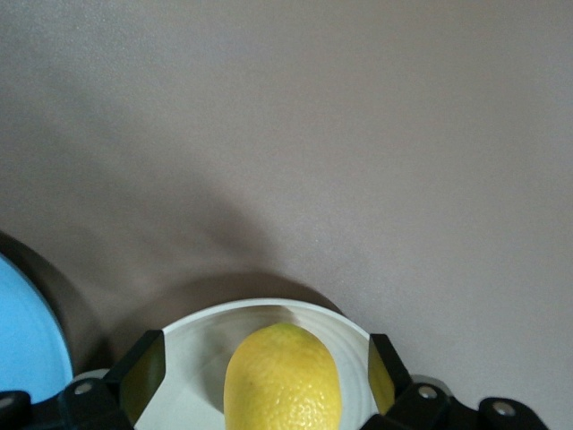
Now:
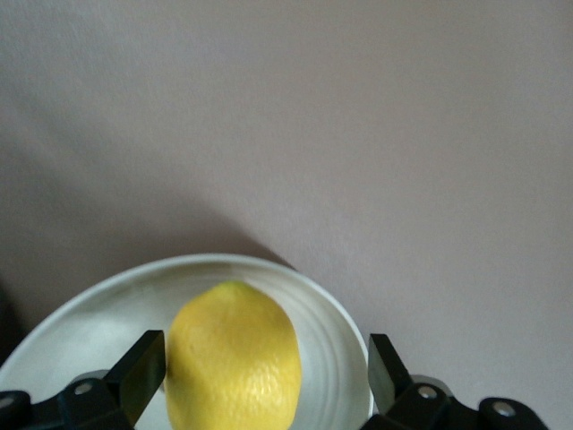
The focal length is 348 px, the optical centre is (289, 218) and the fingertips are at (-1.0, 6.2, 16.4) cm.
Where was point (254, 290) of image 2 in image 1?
[304, 332]
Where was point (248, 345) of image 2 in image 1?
[299, 384]
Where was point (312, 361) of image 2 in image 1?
[349, 390]
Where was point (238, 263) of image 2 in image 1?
[288, 306]
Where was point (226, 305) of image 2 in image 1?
[281, 347]
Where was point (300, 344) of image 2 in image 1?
[341, 381]
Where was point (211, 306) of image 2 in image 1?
[267, 347]
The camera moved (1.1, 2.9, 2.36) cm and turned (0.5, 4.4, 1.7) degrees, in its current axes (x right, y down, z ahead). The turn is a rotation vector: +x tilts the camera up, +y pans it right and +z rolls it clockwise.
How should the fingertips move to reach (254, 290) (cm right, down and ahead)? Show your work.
Same point in image 1: (304, 332)
Lens distortion: small
Corrected for the turn = (304, 332) rotated by (-0.5, -4.4, -1.7) degrees = (281, 335)
Shift in y = 335 − 290 = 45 px
Pixels from centre = 335 − 218 = 117 px
Depth = (focal length × move down − pixels from centre × move ahead) ÷ shift = (348 × 2.9 − 117 × 2.36) ÷ 45 = (1009.2 − 276.12) ÷ 45 = 733.08 ÷ 45 = 16.3 cm
Right of the camera = (x − centre x) × depth ÷ focal length = (254 − 289) × 16.3 ÷ 348 = -1.6 cm
Down from the camera = (y − centre y) × depth ÷ focal length = (290 − 218) × 16.3 ÷ 348 = 3.4 cm
From the fingertips = (right, down, depth) − fingertips = (-1.6, 3.4, 16.3) − (-1.0, 6.2, 16.4) = (-0.6, -2.8, -0.1) cm
Between the fingers? no
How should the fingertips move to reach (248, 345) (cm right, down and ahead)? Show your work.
Same point in image 1: (299, 384)
Lens distortion: small
Corrected for the turn = (299, 384) rotated by (-0.5, -4.4, -1.7) degrees = (277, 388)
Shift in y = 388 − 345 = 43 px
Pixels from centre = 388 − 218 = 170 px
Depth = (focal length × move down − pixels from centre × move ahead) ÷ shift = (348 × 2.9 − 170 × 2.36) ÷ 43 = (1009.2 − 401.2) ÷ 43 = 608 ÷ 43 = 14.1 cm
Right of the camera = (x − centre x) × depth ÷ focal length = (248 − 289) × 14.1 ÷ 348 = -1.7 cm
Down from the camera = (y − centre y) × depth ÷ focal length = (345 − 218) × 14.1 ÷ 348 = 5.1 cm
From the fingertips = (right, down, depth) − fingertips = (-1.7, 5.1, 14.1) − (-1.0, 6.2, 16.4) = (-0.7, -1.1, -2.3) cm
Between the fingers? maybe
